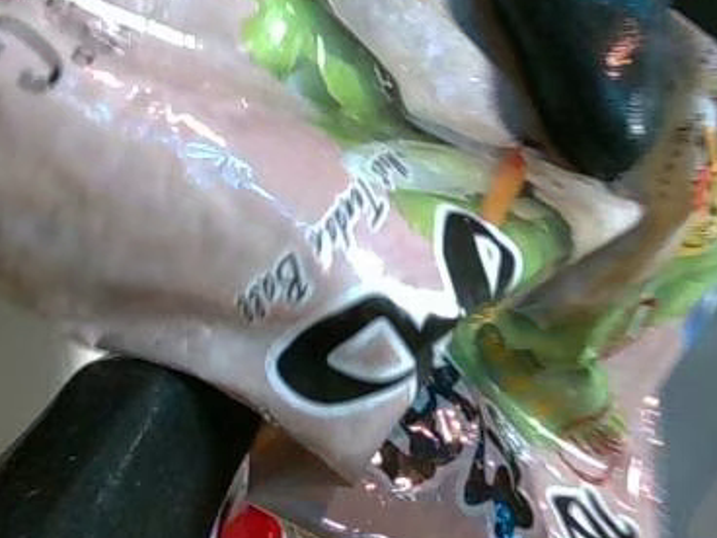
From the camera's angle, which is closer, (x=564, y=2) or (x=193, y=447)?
(x=193, y=447)

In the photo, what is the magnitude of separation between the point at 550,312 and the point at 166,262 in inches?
2.95

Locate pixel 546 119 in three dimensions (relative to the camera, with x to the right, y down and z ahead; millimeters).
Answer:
(28, -22, 117)

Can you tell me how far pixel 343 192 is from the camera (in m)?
0.077

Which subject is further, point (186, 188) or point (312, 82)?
point (312, 82)

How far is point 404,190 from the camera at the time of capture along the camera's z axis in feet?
0.279

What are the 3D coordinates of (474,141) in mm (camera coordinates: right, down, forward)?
(16, -18, 110)

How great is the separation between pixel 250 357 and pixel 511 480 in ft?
0.180

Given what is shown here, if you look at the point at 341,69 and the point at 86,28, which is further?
the point at 341,69

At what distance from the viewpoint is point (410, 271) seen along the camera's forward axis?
3.08 inches

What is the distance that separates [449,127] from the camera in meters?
0.109

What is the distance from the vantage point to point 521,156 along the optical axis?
11.3 centimetres

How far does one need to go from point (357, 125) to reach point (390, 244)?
2.6 centimetres

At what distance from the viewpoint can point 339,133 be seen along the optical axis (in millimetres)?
90

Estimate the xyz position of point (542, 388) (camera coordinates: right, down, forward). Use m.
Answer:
(0.031, 0.020, 0.130)

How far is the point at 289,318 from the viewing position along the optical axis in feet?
0.241

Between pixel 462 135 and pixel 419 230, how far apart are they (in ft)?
0.106

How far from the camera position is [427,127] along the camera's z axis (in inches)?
4.23

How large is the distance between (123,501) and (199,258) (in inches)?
0.83

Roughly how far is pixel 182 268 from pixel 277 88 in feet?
0.088

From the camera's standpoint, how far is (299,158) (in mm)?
76
